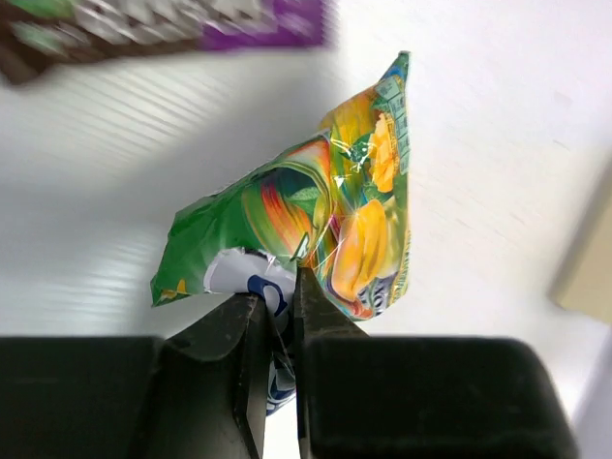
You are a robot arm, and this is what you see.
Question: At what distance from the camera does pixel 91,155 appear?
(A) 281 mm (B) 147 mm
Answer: B

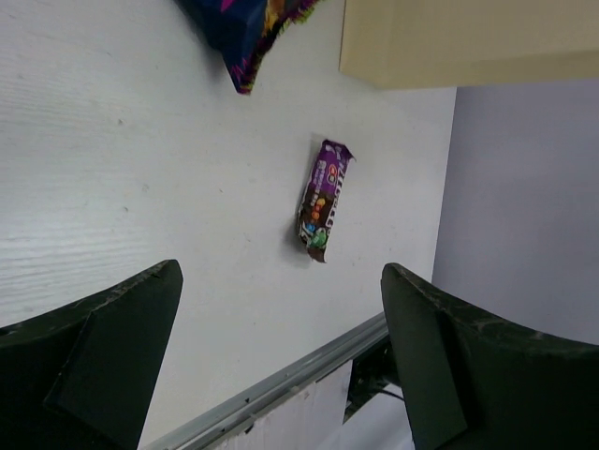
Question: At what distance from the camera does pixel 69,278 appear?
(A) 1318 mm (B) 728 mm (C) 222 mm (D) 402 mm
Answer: C

